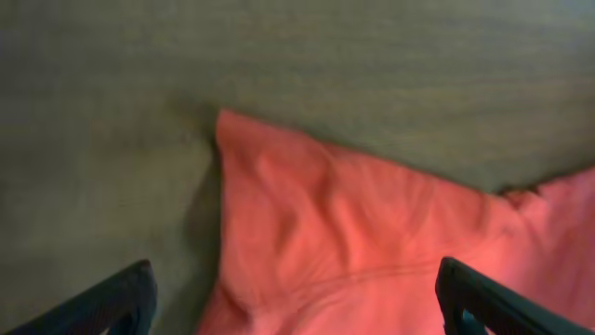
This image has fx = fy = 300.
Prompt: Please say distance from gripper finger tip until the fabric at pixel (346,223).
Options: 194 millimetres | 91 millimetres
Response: 91 millimetres

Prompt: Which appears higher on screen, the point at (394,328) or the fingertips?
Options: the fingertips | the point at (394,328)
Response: the fingertips

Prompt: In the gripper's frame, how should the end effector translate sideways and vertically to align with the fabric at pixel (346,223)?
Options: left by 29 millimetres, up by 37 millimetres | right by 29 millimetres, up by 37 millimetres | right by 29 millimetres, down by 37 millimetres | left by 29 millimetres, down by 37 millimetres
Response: right by 29 millimetres, down by 37 millimetres

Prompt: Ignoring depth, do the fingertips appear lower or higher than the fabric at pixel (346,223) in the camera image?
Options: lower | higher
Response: lower

